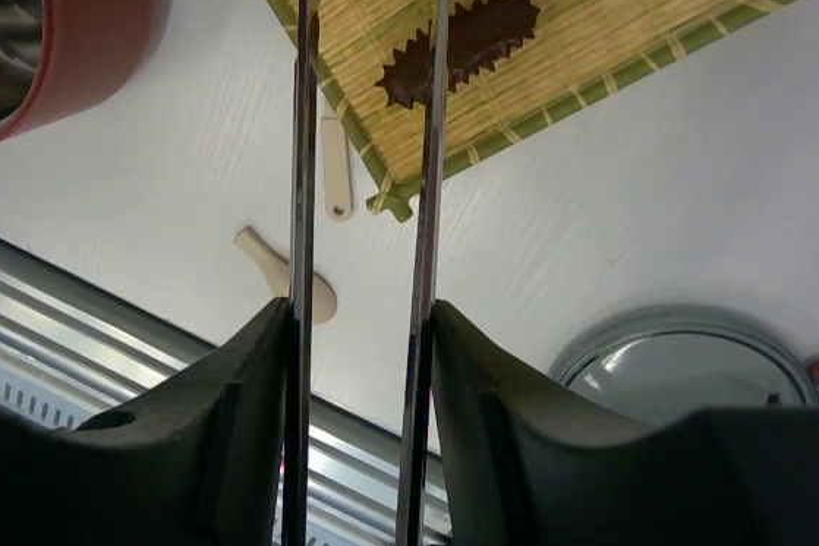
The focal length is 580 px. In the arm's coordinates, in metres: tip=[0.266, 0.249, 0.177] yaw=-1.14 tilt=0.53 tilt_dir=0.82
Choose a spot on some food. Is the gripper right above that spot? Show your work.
Food: at (495, 28)
Where the gripper would land: (426, 162)
Error right in the picture ≈ 0.029 m
Error up in the picture ≈ 0.064 m
Picture right, in the arm's axes = (cos(yaw), sin(yaw)) = (cos(-1.14), sin(-1.14)) = (0.418, -0.909)
Picture up, in the arm's axes = (-sin(yaw), cos(yaw)) = (0.909, 0.418)
Move = error right * picture right + error up * picture up = 0.029 * (0.418, -0.909) + 0.064 * (0.909, 0.418) = (0.070, 0.000) m
New position = tip + move = (0.266, 0.249) + (0.070, 0.000) = (0.336, 0.249) m
Length of the move = sqrt(0.070^2 + 0.000^2) = 0.070 m
Lined up (within 0.02 m)? 0.070 >= 0.02, so no
